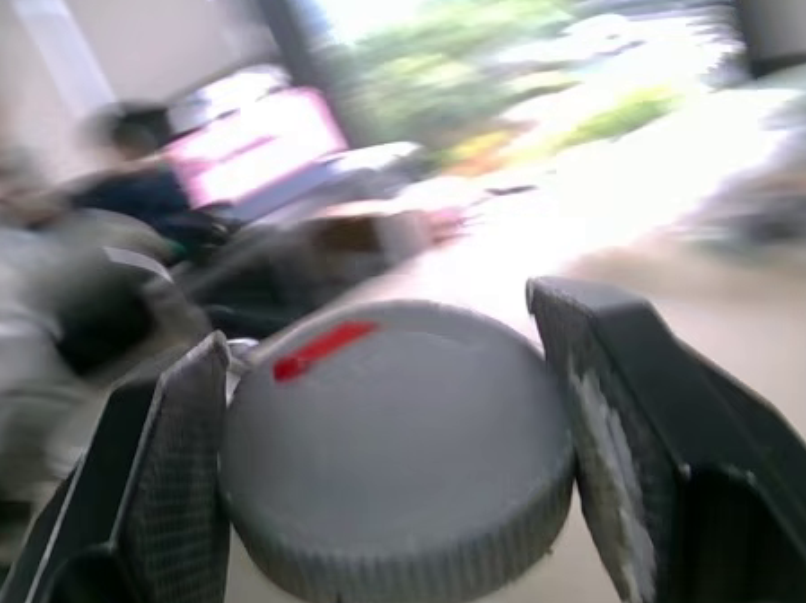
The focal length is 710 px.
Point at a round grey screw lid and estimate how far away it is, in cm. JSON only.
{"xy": [395, 451], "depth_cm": 8.4}
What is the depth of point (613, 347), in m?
0.071
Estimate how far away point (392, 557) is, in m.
0.074
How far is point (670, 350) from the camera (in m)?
0.070
